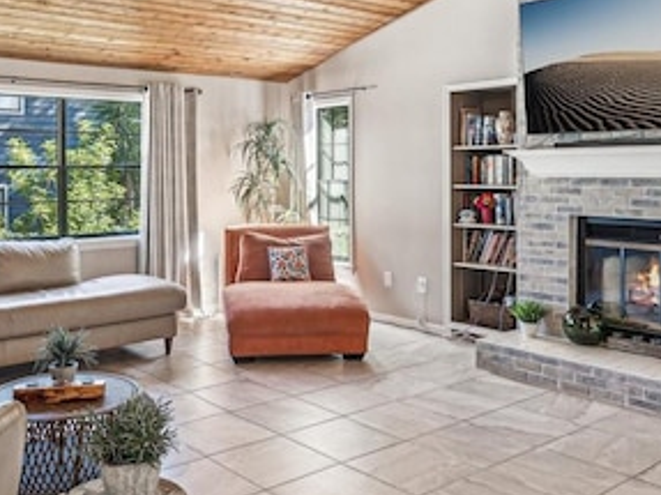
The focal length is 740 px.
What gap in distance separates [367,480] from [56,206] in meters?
4.33

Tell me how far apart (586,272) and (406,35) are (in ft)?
8.06

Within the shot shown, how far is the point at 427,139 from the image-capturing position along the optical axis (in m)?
6.18

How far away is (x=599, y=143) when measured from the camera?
16.3ft

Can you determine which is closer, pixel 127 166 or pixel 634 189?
pixel 634 189

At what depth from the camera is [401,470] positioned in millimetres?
3550

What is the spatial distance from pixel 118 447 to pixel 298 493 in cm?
160

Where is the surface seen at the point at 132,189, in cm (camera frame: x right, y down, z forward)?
(-192, -56, 696)

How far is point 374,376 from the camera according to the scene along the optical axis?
16.6 feet

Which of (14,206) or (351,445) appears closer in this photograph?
(351,445)

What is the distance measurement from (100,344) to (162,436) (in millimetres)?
3498

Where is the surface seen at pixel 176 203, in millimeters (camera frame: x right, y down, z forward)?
(-1413, -407, 6599)

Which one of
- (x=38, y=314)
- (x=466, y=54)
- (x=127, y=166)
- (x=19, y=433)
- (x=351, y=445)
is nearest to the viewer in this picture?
(x=19, y=433)

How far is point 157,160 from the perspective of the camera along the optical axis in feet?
21.2

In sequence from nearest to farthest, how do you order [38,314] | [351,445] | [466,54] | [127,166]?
[351,445], [38,314], [466,54], [127,166]

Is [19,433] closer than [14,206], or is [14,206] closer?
[19,433]

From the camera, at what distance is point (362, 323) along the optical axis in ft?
17.5

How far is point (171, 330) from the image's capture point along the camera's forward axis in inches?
219

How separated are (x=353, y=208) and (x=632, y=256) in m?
2.53

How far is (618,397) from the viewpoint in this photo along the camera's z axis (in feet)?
15.0

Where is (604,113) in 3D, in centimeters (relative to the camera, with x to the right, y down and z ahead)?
(175, -88, 488)

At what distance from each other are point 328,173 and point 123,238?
6.68ft

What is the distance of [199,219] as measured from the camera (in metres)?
6.94
